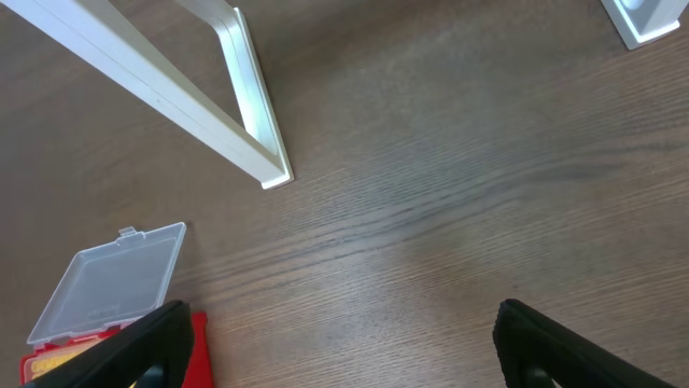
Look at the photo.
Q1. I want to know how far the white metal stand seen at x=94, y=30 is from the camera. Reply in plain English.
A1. Around 14.4 cm.

